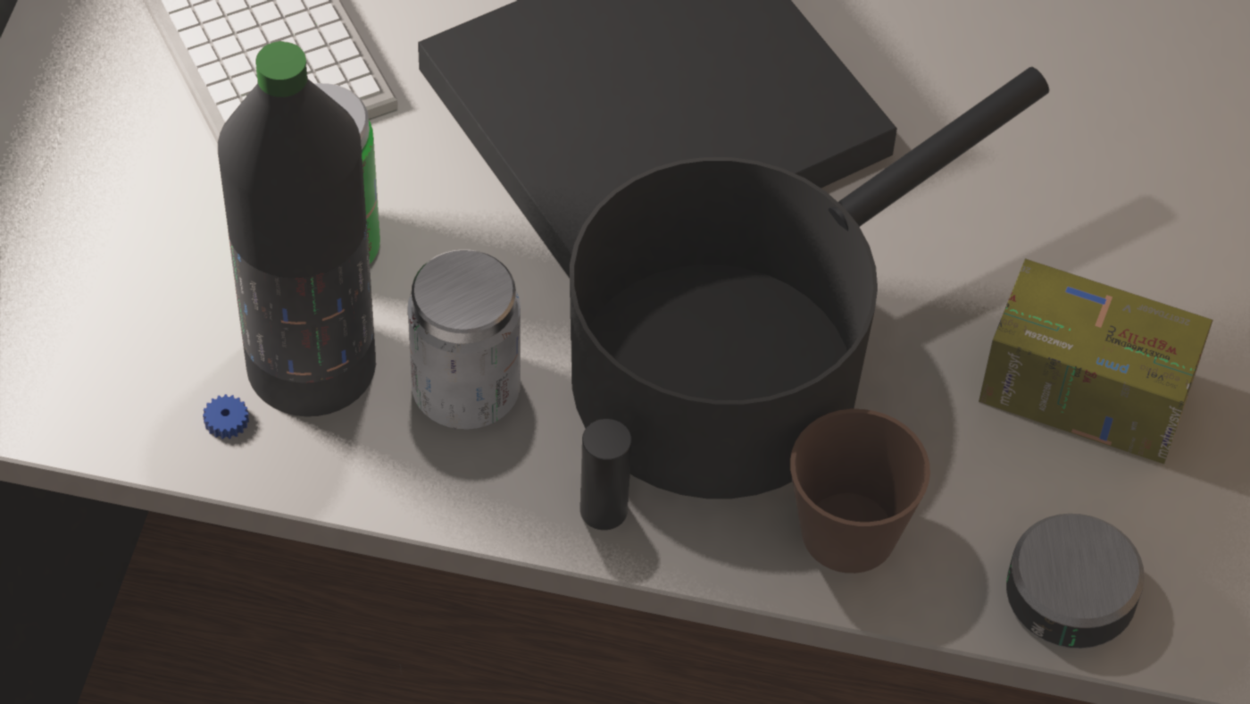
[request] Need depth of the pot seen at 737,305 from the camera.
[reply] 6.6 ft.
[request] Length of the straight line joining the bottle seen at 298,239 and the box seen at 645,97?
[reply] 1.2 ft.
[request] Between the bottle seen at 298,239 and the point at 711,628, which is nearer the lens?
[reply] The bottle seen at 298,239.
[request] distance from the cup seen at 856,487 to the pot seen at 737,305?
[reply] 0.6 ft.
